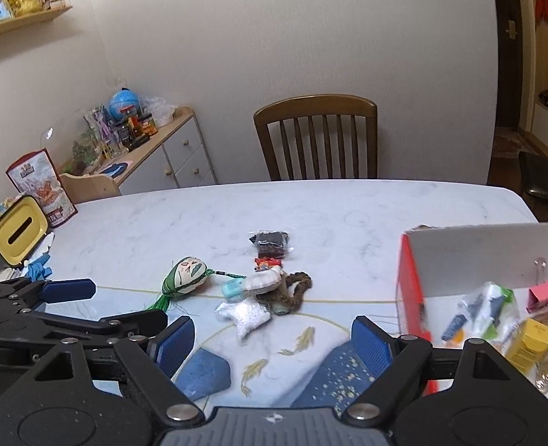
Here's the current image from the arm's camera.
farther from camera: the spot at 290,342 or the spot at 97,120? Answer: The spot at 97,120.
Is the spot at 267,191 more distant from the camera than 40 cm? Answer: Yes.
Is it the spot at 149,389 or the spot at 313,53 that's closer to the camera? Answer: The spot at 149,389.
